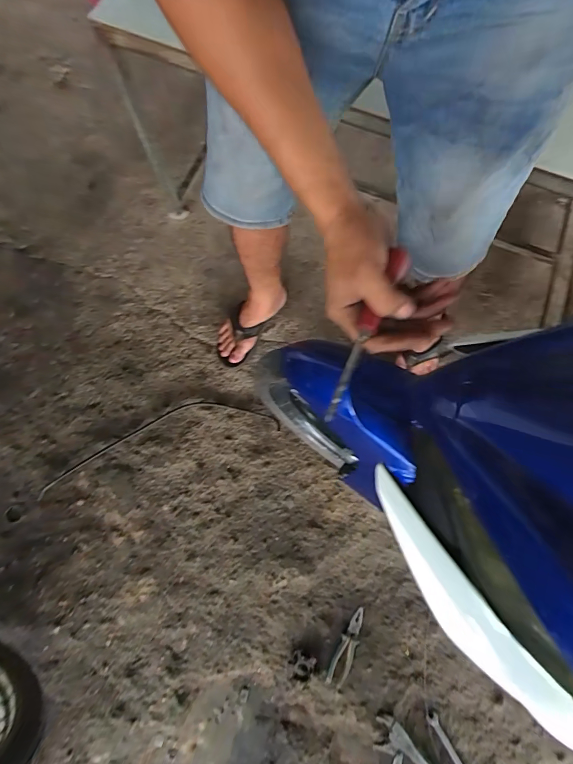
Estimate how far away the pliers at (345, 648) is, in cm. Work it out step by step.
Opposite edges: (362, 606), (331, 684)
Physical span across the line of sight ~ 20.2 cm
Span in pixels = sqrt((362 - 331)**2 + (684 - 606)**2) = 84 px
Focal length ~ 370 px
Distance = focal length * physical span / span in pixels = 370 * 20.2 / 84 = 89.0 cm
